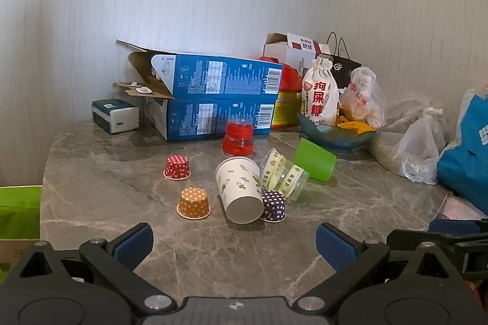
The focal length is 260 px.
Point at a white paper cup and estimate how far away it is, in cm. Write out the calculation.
Location: (236, 176)
Edge pixels: (235, 157), (243, 223)
Apparent span = sqrt((243 - 235)**2 + (223 - 157)**2) = 66 px
Physical span ~ 10.1 cm
Depth = focal length * physical span / apparent span = 260 * 10.1 / 66 = 39.8 cm
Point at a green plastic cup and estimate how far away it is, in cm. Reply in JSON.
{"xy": [317, 161], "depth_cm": 48.6}
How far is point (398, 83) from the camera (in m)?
0.863
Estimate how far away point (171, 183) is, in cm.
44.0
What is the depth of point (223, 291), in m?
0.253
